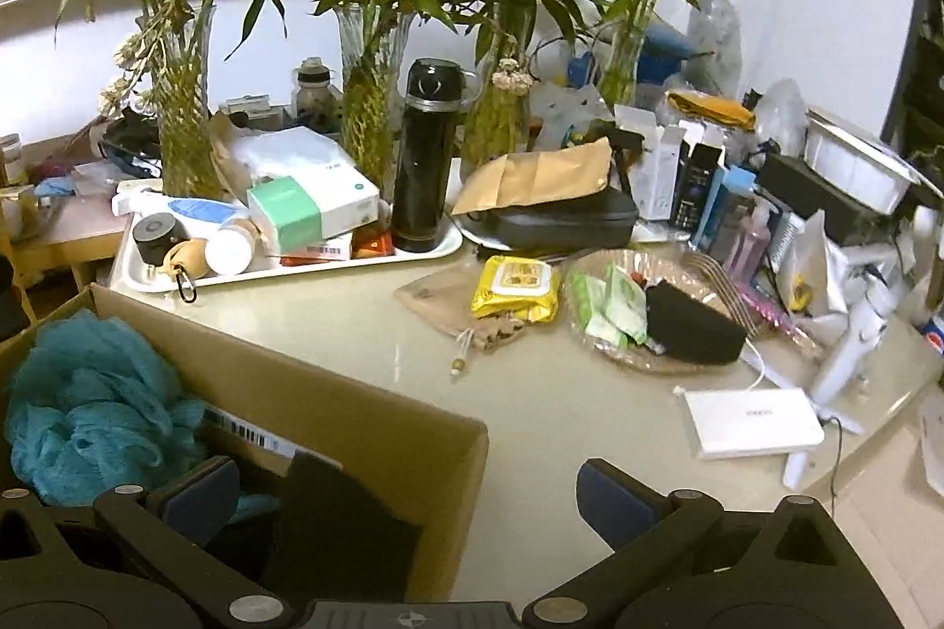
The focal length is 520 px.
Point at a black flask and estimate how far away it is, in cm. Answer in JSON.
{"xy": [434, 89], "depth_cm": 52.2}
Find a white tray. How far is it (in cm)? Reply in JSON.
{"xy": [138, 273], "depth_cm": 56.5}
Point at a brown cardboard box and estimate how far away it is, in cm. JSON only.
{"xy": [415, 454], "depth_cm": 25.0}
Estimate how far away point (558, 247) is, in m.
0.65
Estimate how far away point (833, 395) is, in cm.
43.1
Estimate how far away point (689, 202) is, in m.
0.74
